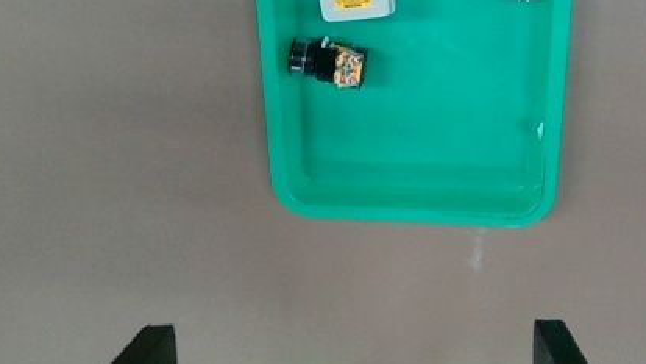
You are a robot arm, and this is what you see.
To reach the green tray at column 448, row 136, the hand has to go right.
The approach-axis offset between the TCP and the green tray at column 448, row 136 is 40.3 cm.
